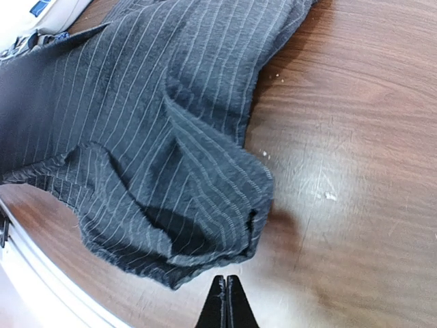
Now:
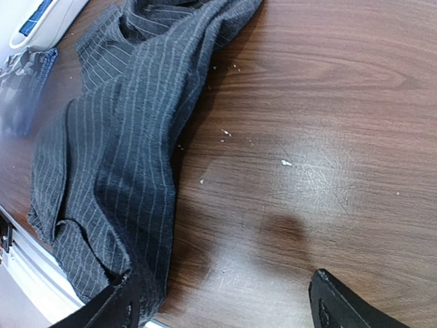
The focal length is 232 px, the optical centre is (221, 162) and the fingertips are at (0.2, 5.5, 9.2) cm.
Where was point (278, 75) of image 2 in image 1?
[327, 93]
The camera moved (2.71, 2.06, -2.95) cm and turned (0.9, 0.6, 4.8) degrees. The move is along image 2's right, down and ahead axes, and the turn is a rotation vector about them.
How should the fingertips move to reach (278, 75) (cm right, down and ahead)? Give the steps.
In image 1: (327, 93)
Lens distortion: too large to triangulate
Depth by eye ≈ 20.4 cm
Right of the camera ≈ 5.4 cm
Down from the camera ≈ -8.2 cm
From the fingertips = (right, down, depth) − fingertips = (5.4, -8.2, 20.4) − (0.2, 5.5, 9.2) = (5.2, -13.7, 11.2) cm
If I closed now, would that point be between the fingertips? no
